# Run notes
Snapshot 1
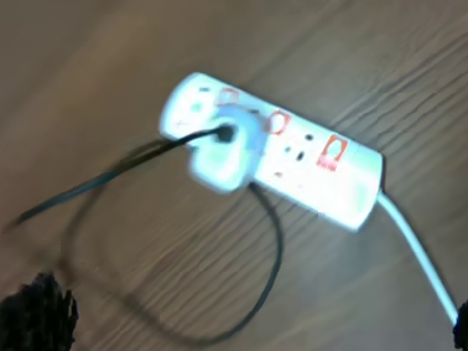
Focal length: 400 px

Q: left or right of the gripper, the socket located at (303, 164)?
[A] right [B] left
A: [A] right
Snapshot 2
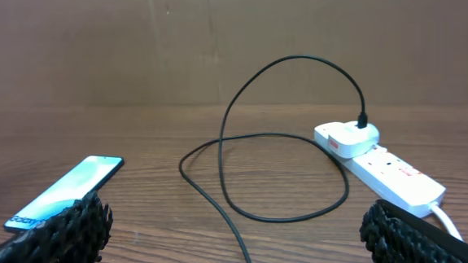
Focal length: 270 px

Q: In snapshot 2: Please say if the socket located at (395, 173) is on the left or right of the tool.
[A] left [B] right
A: [B] right
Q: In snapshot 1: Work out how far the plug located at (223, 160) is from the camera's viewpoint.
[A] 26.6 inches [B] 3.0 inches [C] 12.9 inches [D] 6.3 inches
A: [C] 12.9 inches
